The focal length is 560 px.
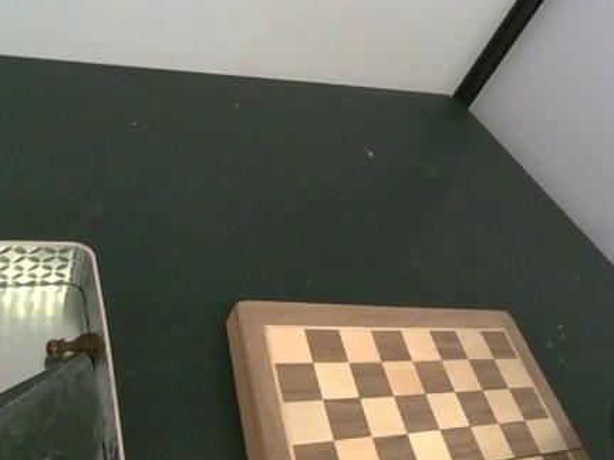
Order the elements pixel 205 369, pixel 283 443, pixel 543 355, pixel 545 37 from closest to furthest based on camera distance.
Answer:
1. pixel 283 443
2. pixel 205 369
3. pixel 543 355
4. pixel 545 37

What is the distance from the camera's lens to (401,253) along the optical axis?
59.3 cm

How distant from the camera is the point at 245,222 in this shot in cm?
53.1

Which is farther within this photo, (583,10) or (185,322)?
(583,10)

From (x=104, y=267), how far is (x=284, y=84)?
39.7 cm

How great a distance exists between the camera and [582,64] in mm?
828

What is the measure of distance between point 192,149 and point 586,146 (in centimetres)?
61.3

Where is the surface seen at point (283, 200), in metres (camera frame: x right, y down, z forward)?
(-0.023, -0.030, 0.575)

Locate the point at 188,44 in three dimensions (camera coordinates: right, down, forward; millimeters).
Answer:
(-143, -226, 682)

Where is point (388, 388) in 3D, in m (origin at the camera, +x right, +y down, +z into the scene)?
(0.063, 0.122, 0.432)

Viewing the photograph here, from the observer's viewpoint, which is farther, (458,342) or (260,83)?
(260,83)

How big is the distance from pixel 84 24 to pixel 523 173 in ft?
2.106

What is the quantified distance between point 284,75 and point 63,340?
52.5 centimetres

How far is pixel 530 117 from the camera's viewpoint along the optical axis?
0.908 meters

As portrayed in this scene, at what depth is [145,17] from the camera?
0.630m

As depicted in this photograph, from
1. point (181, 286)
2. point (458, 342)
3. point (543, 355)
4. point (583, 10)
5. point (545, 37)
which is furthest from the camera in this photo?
point (545, 37)

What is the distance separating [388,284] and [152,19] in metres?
0.397

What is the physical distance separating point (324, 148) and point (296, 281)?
0.224m

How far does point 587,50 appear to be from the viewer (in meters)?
0.818

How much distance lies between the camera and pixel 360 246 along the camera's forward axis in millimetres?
575

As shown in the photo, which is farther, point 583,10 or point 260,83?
point 583,10

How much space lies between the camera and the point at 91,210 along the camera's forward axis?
0.470m

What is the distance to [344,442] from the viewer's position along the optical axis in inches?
15.20
